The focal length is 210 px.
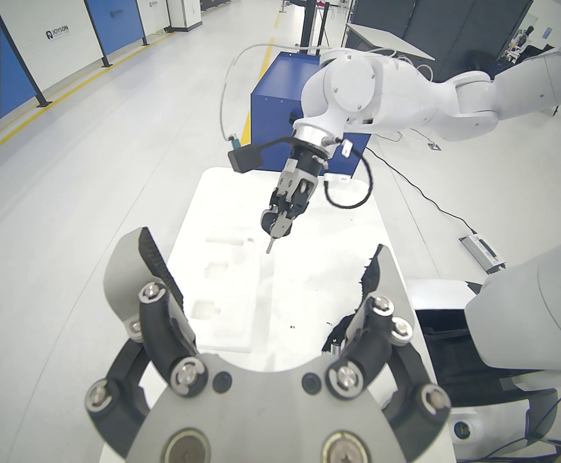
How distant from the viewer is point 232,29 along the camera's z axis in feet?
16.488

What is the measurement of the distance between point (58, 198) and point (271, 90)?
5.518 feet

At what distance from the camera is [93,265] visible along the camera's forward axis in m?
1.125

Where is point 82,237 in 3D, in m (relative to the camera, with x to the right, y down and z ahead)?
(-1.135, 0.013, 1.228)

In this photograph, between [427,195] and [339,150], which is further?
[427,195]

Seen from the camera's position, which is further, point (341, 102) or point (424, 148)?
point (424, 148)

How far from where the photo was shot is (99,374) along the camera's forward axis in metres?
0.817

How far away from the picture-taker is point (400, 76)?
287mm

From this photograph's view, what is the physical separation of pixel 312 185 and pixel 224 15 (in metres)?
8.626

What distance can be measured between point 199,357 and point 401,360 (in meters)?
0.073

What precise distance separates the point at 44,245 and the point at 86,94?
2467 millimetres

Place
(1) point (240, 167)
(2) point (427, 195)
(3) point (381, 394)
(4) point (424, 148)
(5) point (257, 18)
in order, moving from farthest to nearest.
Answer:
(5) point (257, 18)
(4) point (424, 148)
(2) point (427, 195)
(3) point (381, 394)
(1) point (240, 167)

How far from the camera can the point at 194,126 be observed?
6.845ft

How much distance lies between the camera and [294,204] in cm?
32.1

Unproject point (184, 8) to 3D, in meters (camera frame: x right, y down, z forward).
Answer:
(-1.969, -5.300, 4.474)

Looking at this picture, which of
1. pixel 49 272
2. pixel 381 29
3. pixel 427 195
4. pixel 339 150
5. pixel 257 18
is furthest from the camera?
pixel 257 18

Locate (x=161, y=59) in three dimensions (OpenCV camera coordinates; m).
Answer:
(-1.827, -3.008, 3.383)

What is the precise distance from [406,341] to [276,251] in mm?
478

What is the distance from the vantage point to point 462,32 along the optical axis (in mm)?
2787

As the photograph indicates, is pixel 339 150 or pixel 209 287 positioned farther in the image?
pixel 339 150

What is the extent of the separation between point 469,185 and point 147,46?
585.6cm

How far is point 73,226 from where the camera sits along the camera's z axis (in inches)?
50.05

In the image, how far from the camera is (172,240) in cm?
126.4
